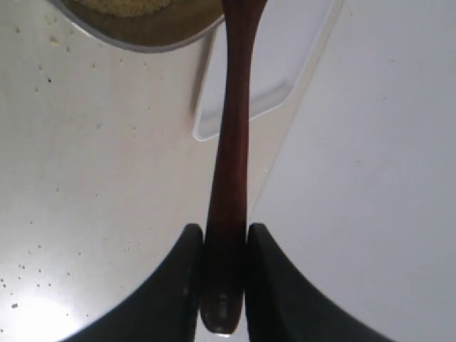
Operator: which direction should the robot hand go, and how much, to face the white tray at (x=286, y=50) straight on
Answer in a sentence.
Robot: You'd go 7.3 centimeters right and 4.3 centimeters up.
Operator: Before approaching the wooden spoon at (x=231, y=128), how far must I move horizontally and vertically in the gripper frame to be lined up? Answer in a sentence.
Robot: Go 0.2 centimeters right and 4.1 centimeters up.
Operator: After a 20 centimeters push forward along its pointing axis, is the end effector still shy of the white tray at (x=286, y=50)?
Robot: yes
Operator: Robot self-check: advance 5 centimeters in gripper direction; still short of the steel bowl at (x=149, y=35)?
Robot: yes
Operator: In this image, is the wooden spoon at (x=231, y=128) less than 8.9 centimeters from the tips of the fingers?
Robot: yes
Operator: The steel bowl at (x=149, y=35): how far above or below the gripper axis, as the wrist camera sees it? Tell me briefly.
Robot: 6.7 centimeters up relative to the gripper axis.
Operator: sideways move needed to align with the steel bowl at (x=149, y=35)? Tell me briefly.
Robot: About 3.5 centimeters left, I think.
